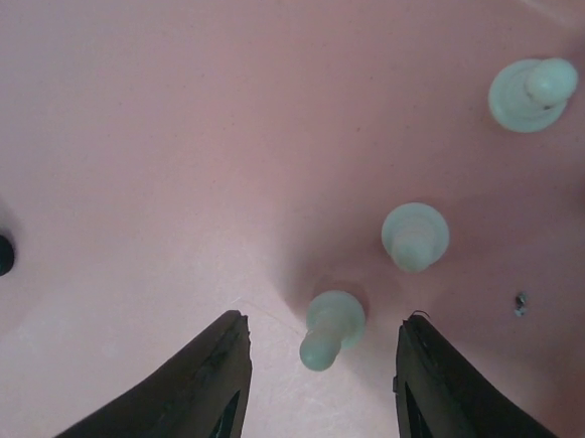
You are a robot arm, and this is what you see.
You're looking through the wrist camera. How would you move to aim straight at the white pawn @ <542, 81>? Needs 3.8 cm to the right and 6.0 cm up to point at the white pawn @ <542, 81>.
Would the gripper have to move left or right to meet the pink tray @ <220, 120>? I'd say left.
